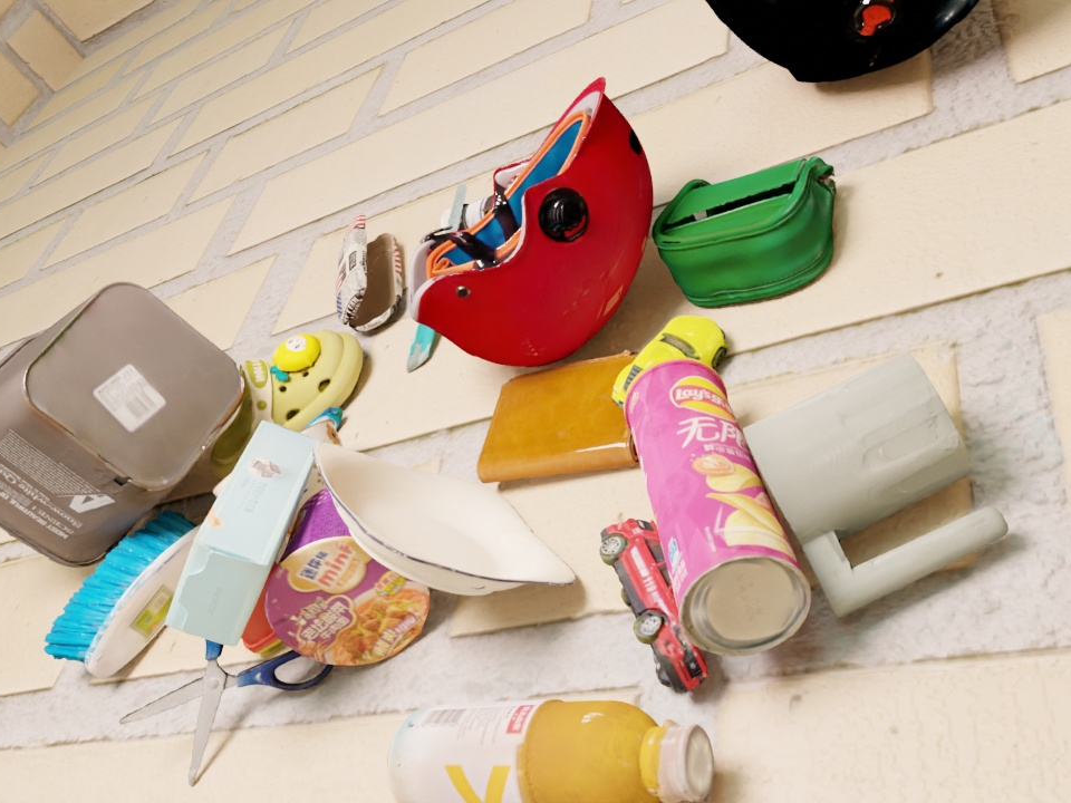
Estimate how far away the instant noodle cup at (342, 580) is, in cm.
74.5
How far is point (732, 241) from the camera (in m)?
0.763
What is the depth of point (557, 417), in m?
0.766
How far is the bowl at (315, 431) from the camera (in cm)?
87.0
